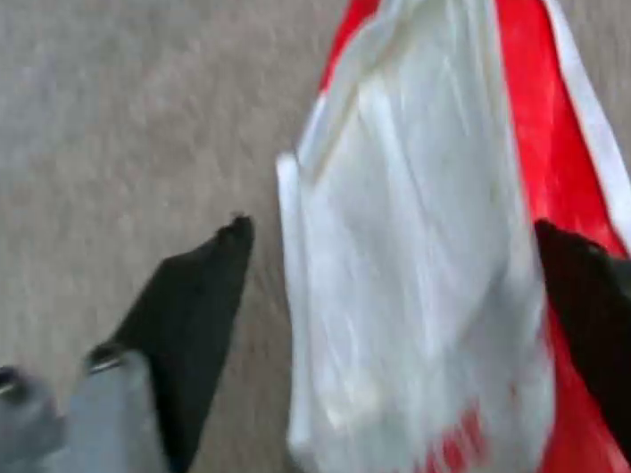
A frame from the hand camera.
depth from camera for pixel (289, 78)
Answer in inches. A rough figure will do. 6 in.
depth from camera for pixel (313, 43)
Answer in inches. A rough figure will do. 6 in.
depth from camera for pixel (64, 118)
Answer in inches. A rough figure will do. 6 in.
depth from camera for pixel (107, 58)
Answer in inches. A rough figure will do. 7 in.
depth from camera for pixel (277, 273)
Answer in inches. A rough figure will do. 5 in.
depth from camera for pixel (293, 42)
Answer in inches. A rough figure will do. 6 in.
